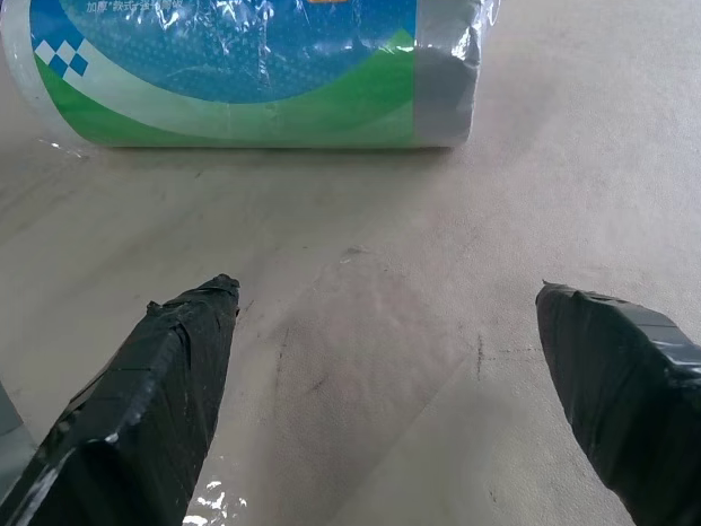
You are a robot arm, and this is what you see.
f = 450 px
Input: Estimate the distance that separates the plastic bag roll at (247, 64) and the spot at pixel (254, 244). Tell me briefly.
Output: I'd say 5.8cm.
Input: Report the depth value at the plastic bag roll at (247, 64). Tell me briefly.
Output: Around 14.1cm.
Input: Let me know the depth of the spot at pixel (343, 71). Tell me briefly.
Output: Roughly 13.7cm.
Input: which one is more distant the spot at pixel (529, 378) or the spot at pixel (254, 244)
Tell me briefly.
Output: The spot at pixel (254, 244) is further.
